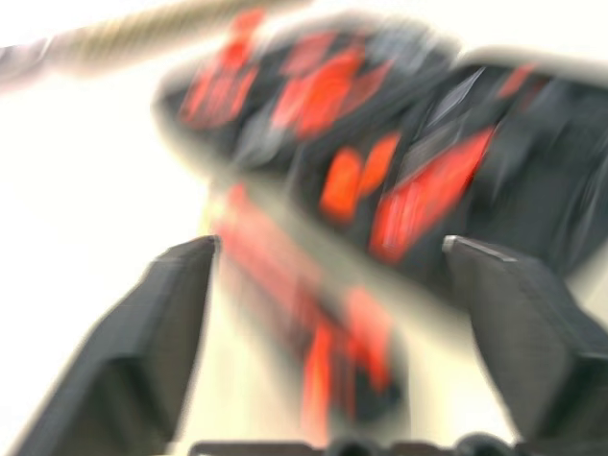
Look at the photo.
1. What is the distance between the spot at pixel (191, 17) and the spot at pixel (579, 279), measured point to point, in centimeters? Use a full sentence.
In the real scene, the spot at pixel (191, 17) and the spot at pixel (579, 279) are separated by 47.7 cm, point to point.
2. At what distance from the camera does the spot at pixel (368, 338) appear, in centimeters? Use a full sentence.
The range from the camera to the spot at pixel (368, 338) is 14.3 cm.
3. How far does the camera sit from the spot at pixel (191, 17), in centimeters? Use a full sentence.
The spot at pixel (191, 17) sits 45.7 cm from the camera.
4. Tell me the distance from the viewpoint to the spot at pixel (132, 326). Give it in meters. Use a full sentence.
In this image, the depth of the spot at pixel (132, 326) is roughly 0.064 m.
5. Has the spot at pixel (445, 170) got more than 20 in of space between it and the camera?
no
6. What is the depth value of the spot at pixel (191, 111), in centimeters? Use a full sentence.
Along the camera's viewing axis, the spot at pixel (191, 111) is 25.5 cm out.
